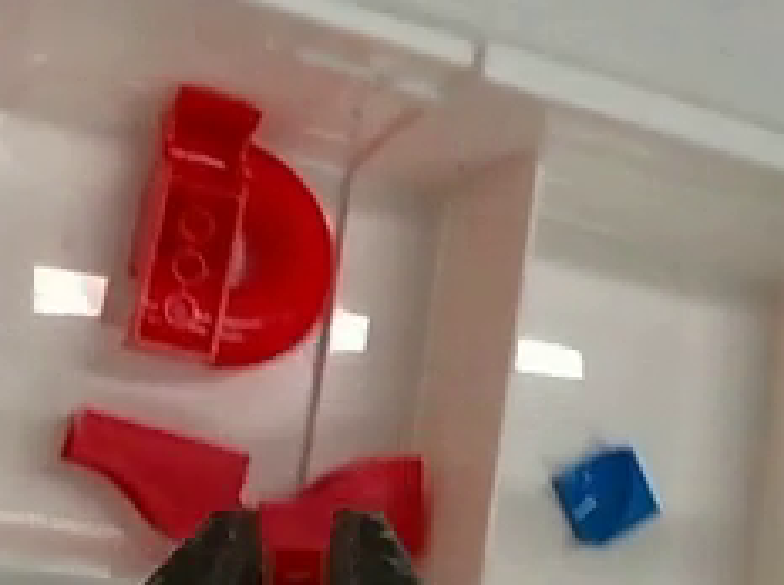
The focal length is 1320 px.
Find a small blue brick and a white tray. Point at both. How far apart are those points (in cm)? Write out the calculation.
Small blue brick: at (607, 495), depth ≈ 27.5 cm
White tray: at (583, 260), depth ≈ 28.3 cm
Offset in the image plane ≈ 5.0 cm
Depth offset = 28.3 - 27.5 = 0.8 cm
Total distance = √(offset in the image plane² + depth offset²) = √(5.0² + 0.8²) = 5.1 cm
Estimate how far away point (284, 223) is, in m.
0.252
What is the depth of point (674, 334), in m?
0.291
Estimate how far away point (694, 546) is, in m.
0.290
